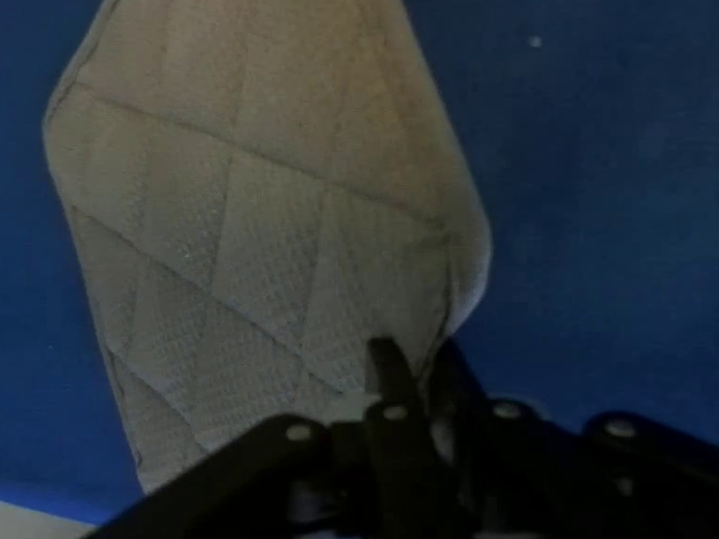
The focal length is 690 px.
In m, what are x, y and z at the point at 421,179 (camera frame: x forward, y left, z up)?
(0.176, -0.015, 0.023)

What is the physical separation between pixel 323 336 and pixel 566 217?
0.09 metres

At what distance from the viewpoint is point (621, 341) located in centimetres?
22.8

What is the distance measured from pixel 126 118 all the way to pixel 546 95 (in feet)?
0.50

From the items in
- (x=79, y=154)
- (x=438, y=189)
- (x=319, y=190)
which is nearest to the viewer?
(x=438, y=189)

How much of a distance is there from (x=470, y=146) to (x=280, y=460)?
6.20 inches

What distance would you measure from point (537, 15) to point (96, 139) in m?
0.17

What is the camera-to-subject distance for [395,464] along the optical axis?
0.347 feet

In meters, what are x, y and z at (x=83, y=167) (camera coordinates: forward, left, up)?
(0.279, 0.115, 0.043)

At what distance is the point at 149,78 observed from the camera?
0.25 m

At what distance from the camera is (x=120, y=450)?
332 mm

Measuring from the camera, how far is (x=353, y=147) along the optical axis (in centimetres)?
18.9

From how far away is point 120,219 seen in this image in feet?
0.85

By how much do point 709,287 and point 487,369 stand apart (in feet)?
0.24

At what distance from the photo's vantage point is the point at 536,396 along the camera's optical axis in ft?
0.80

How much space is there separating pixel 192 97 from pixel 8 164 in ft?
0.53

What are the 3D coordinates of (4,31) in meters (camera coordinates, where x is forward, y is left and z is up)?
(0.328, 0.175, 0.117)

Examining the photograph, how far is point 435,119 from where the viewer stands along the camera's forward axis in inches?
6.96

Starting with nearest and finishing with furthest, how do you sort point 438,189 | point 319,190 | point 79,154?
point 438,189 → point 319,190 → point 79,154

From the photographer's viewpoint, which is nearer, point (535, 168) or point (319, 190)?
point (319, 190)

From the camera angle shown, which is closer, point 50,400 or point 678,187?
point 678,187

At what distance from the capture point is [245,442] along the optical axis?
0.375 ft

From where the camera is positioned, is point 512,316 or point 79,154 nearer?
point 512,316
